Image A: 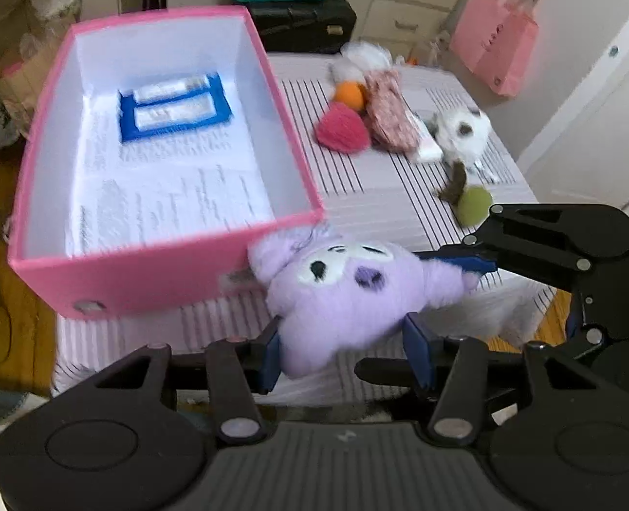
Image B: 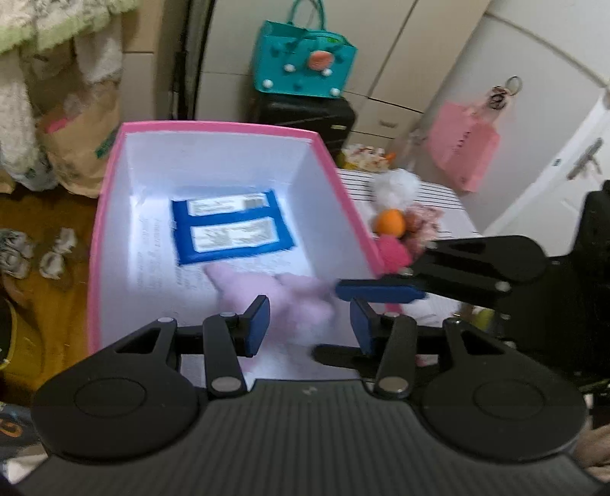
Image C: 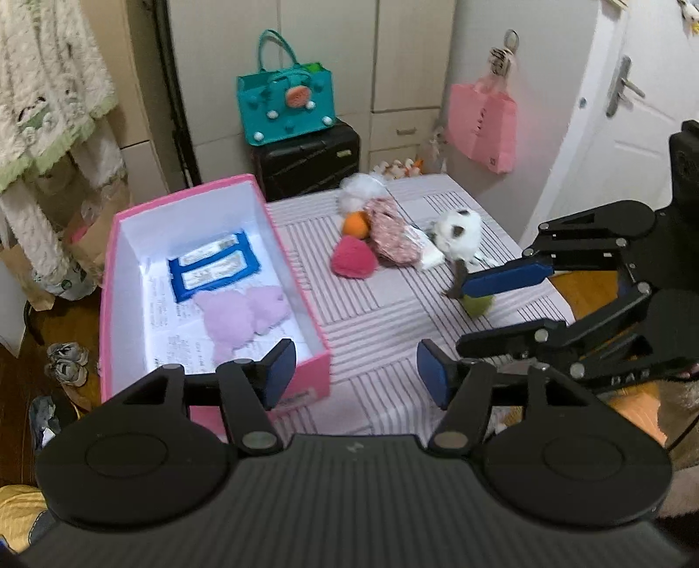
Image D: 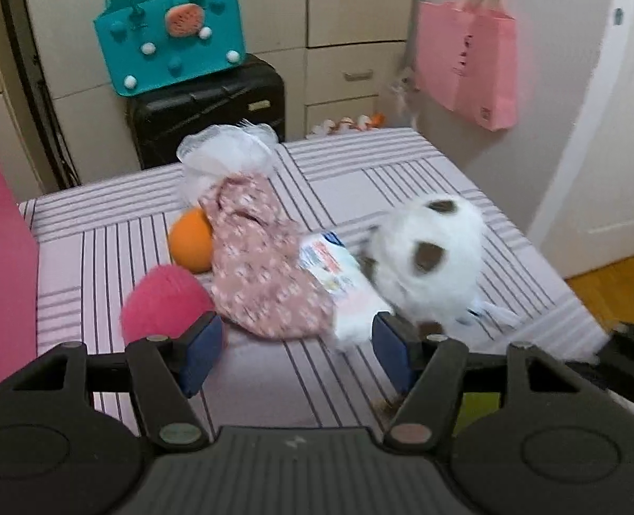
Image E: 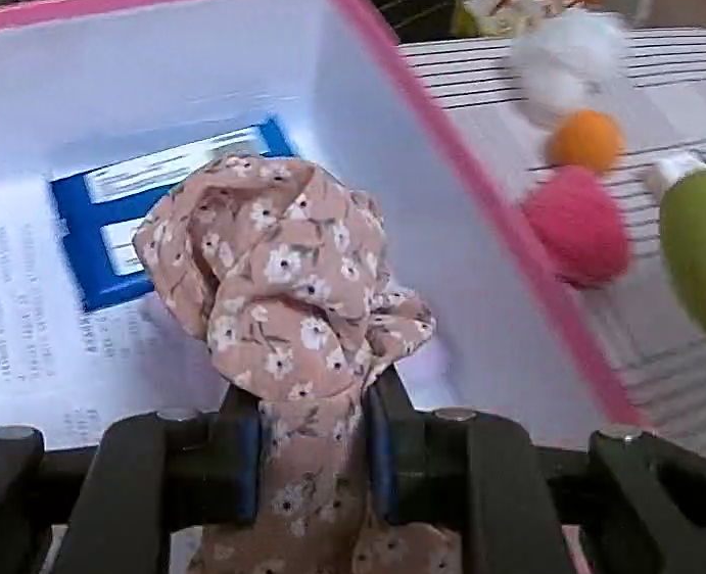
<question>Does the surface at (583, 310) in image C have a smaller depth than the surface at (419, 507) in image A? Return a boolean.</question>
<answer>False</answer>
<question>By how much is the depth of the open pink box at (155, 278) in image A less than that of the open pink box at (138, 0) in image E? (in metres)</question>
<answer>0.097</answer>
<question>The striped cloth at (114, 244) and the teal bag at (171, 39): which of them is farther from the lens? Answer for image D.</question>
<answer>teal bag</answer>
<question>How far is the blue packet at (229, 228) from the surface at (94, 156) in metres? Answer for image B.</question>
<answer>0.779</answer>
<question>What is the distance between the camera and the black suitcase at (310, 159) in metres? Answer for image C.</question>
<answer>0.996</answer>
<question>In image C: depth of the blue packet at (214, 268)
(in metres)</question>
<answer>0.420</answer>
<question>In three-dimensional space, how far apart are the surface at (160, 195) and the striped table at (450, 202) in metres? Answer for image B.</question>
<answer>0.524</answer>
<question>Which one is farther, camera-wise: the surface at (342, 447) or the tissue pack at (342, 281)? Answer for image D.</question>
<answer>tissue pack at (342, 281)</answer>
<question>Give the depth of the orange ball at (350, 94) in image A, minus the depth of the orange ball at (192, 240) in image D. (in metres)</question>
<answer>0.169</answer>
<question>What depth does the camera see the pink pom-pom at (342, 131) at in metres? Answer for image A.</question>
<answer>0.378</answer>
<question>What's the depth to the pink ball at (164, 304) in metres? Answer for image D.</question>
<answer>0.202</answer>
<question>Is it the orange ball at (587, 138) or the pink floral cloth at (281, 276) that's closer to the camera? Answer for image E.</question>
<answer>pink floral cloth</answer>
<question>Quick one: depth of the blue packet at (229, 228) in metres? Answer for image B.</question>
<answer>0.298</answer>
